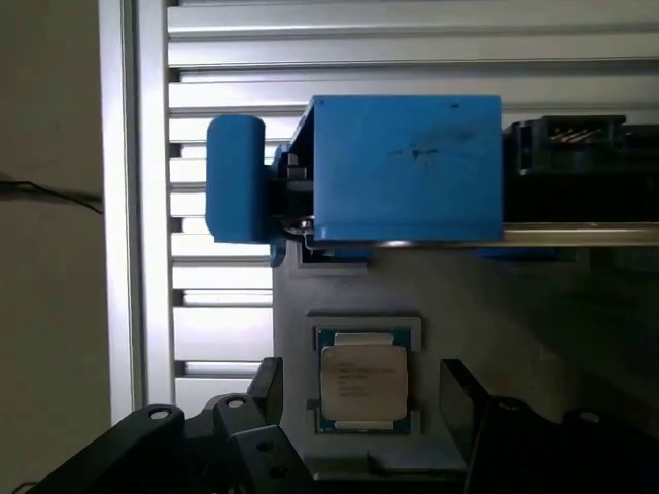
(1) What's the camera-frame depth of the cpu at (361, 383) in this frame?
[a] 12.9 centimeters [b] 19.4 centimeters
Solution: b
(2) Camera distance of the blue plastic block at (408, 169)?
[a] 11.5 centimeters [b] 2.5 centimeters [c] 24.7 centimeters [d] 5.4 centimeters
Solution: d
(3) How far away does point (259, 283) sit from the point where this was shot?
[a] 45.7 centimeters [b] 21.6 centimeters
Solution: b
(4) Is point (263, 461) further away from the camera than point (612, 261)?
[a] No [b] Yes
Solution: a
